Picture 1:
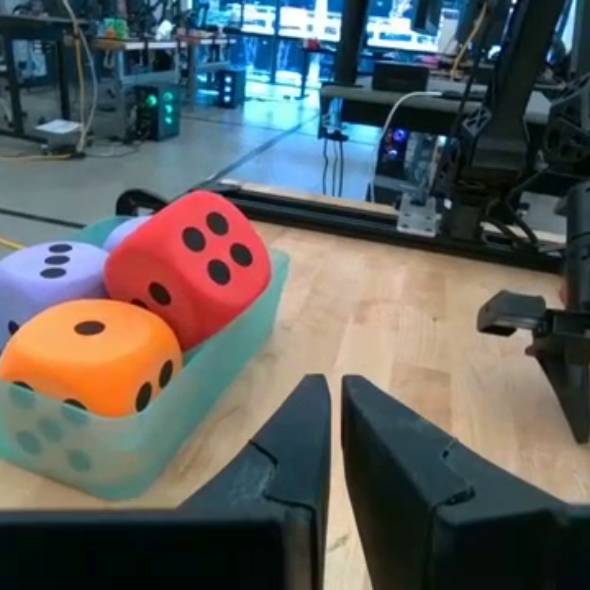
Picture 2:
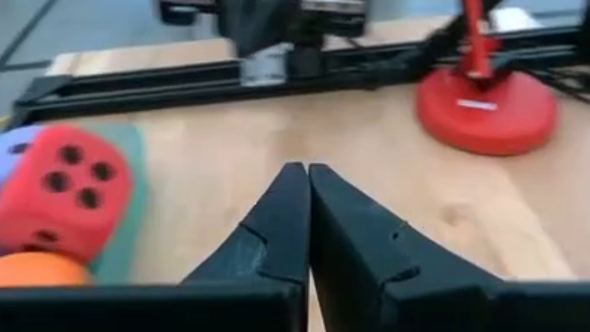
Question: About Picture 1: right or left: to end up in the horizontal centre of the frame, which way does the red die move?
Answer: Right.

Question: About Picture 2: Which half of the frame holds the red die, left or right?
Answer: Left.

